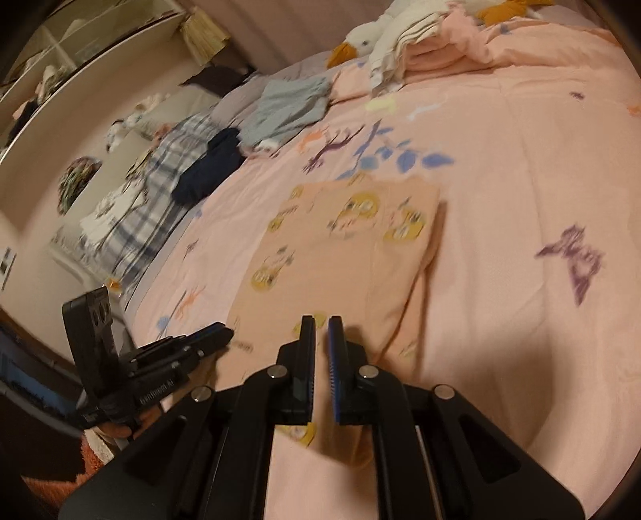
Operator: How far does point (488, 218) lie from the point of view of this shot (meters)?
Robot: 0.148 metres
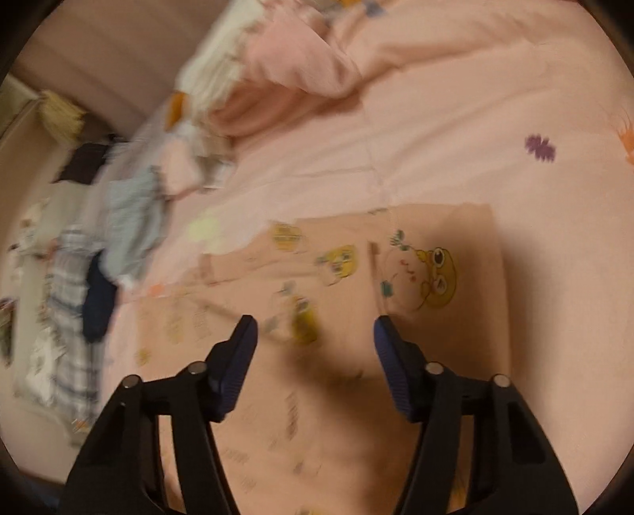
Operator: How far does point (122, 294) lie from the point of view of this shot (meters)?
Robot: 0.443 metres
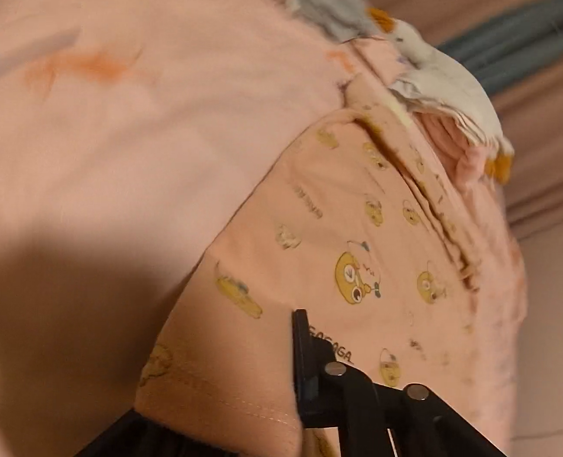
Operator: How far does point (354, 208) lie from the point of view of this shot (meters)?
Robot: 0.188 metres
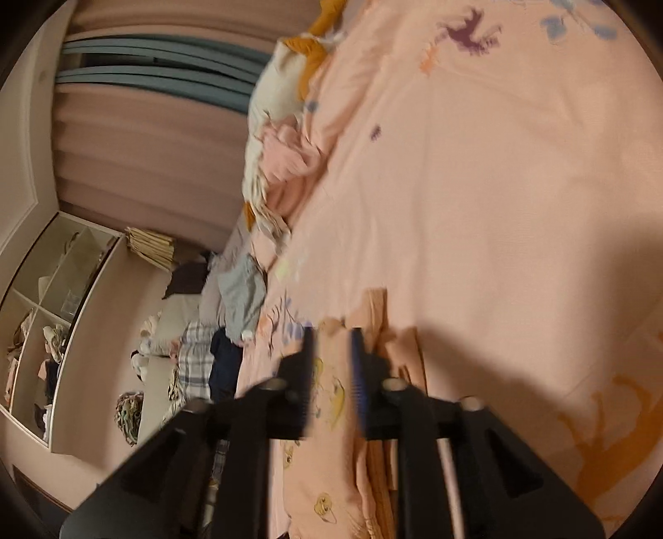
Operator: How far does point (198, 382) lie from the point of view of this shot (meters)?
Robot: 0.891 metres
